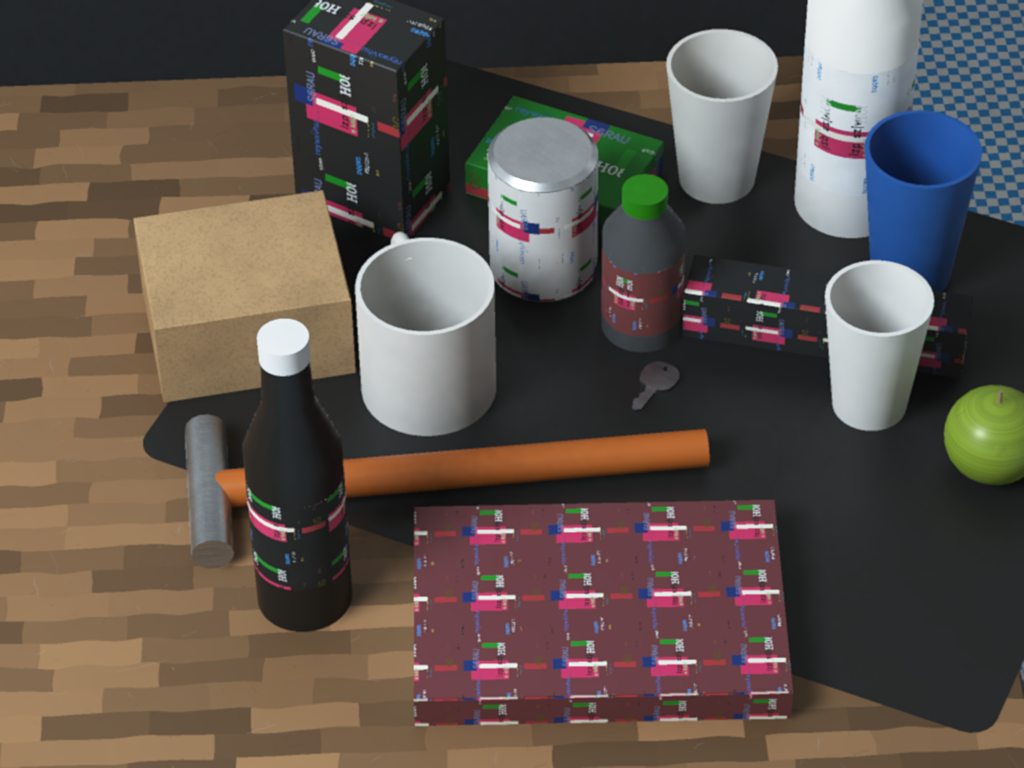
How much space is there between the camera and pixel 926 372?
2.230 meters

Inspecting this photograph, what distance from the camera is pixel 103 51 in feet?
8.687

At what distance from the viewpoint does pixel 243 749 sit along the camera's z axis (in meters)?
2.017

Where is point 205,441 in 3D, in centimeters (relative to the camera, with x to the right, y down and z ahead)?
(-19.9, 3.7, 215.9)

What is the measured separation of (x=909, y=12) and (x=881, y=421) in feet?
0.887

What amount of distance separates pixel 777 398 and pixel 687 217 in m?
0.185

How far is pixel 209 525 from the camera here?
210.8cm

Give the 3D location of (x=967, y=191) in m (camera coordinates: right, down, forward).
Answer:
(0.302, -0.128, 2.211)

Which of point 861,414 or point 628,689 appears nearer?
point 628,689

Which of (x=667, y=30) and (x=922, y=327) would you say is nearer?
(x=922, y=327)

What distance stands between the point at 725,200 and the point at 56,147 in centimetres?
48.3

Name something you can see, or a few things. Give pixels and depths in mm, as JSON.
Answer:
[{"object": "key", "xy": [655, 382], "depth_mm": 2224}, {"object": "bottle", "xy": [643, 268], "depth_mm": 2192}]

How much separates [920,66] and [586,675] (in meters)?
1.490

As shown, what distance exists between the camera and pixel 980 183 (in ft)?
10.676

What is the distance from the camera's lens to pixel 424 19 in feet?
7.371

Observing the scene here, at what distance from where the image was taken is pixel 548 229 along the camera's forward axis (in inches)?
87.72

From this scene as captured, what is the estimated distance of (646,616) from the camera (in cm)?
205.4

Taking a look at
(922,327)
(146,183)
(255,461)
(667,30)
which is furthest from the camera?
(667,30)
